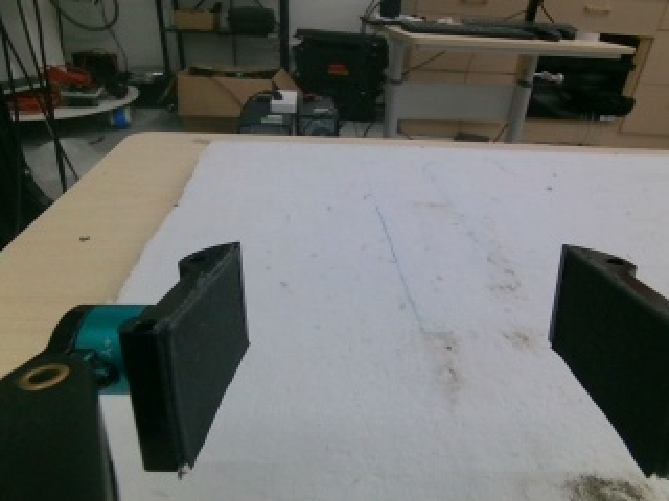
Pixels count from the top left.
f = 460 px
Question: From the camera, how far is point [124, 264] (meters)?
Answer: 0.270

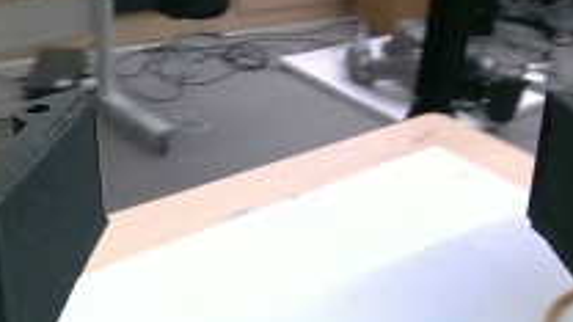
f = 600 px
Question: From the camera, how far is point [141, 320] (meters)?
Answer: 0.403

